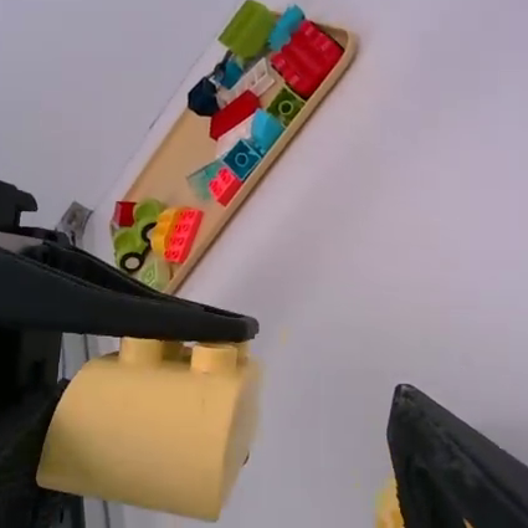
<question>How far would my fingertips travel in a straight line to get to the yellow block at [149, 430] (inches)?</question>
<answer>0.6</answer>
